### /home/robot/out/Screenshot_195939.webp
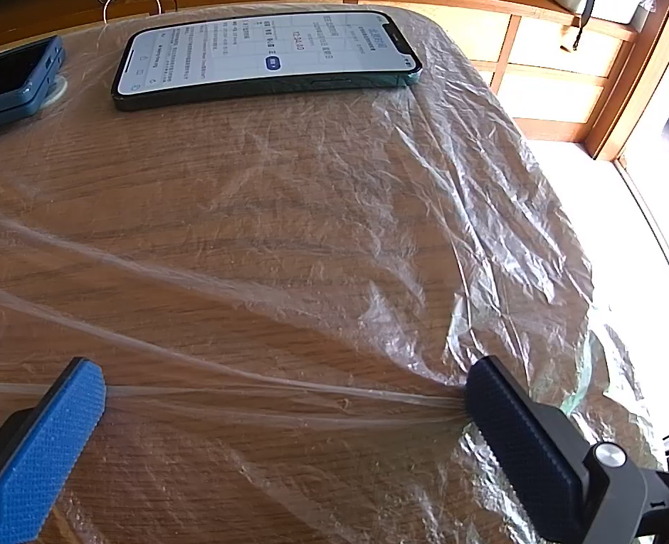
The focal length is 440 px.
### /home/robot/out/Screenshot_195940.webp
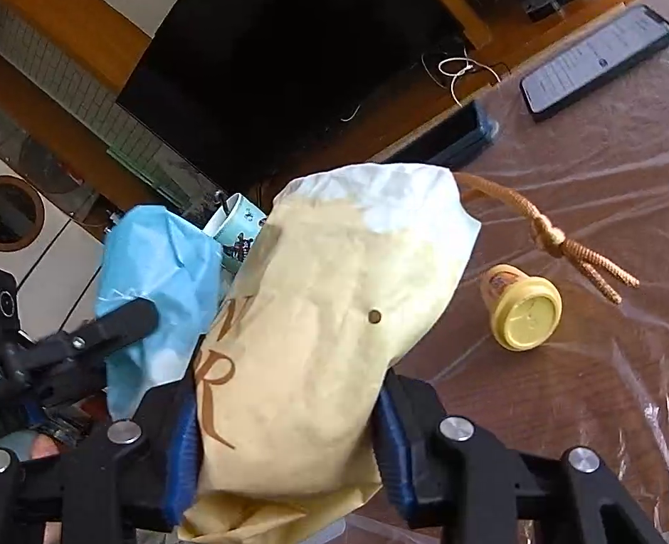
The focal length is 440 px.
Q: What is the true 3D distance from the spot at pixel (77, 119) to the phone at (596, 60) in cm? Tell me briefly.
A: They're about 278.3 cm apart.
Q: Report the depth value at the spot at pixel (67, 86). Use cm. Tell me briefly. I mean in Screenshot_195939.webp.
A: Estimated at 17.7 cm.
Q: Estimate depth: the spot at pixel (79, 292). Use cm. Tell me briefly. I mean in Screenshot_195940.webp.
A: 251.4 cm from the camera.
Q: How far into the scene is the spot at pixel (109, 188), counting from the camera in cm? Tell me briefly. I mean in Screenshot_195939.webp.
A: It's 14.4 cm away.
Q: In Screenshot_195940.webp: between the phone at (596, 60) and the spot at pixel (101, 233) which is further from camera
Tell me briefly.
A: The farther one is the spot at pixel (101, 233).
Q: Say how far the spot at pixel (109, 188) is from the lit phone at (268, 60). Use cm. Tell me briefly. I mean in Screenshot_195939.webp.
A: roughly 9.2 cm
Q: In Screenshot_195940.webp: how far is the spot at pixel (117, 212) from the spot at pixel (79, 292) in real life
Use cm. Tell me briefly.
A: About 59.2 cm apart.
